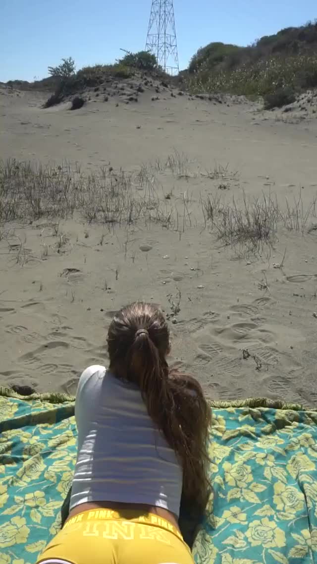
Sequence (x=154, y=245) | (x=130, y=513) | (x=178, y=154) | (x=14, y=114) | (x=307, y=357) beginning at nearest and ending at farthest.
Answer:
(x=130, y=513) → (x=307, y=357) → (x=154, y=245) → (x=178, y=154) → (x=14, y=114)

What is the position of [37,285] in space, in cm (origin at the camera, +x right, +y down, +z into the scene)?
(-133, 4, 557)

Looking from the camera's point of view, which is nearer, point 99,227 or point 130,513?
point 130,513

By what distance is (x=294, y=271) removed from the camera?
5707 millimetres

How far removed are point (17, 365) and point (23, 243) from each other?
272cm

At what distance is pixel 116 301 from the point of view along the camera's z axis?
5.24 metres

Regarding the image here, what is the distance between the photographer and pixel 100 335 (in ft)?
15.4

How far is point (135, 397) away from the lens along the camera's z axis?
7.54 feet

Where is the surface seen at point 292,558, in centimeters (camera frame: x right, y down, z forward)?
(65, 134, 245)

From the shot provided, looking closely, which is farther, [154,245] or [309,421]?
[154,245]

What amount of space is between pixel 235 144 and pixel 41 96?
52.2 feet

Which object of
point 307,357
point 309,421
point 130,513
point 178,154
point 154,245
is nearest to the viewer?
point 130,513

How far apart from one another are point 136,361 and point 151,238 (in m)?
4.64

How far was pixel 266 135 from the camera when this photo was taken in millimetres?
14375

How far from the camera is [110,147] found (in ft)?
41.7

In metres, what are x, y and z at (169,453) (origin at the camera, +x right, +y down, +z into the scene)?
(0.05, 0.78, 2.28)

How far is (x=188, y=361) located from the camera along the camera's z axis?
432 centimetres

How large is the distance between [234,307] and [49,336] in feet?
6.01

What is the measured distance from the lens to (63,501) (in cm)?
284

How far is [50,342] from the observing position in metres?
4.60

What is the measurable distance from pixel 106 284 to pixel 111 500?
11.9 ft

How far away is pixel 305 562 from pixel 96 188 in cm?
730

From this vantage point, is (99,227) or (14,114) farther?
(14,114)
